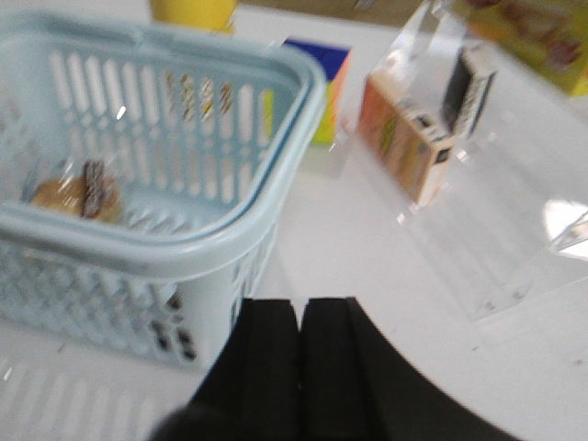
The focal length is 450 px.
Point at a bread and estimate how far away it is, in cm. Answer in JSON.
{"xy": [64, 196], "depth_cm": 43.7}
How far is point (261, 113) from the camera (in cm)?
40.4
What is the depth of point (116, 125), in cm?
45.4
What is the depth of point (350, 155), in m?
0.582
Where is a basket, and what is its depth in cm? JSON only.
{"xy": [184, 243], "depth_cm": 22.8}
